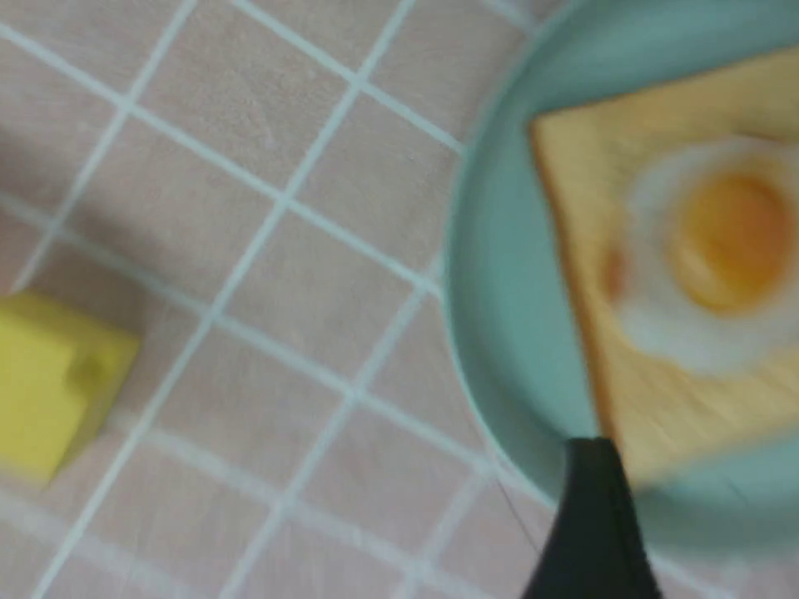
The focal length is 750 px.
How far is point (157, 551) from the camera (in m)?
0.231
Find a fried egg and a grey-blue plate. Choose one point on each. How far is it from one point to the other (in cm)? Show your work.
Fried egg: at (759, 244), depth: about 21.8 cm
Grey-blue plate: at (770, 493), depth: about 25.0 cm
Offset across the image: about 8.1 cm
Depth offset = 25.0 - 21.8 = 3.2 cm
Straight-line distance = sqrt(offset across the image^2 + depth offset^2) = sqrt(8.1^2 + 3.2^2) = 8.7 cm
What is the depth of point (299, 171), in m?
0.221
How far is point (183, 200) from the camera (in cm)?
21.7
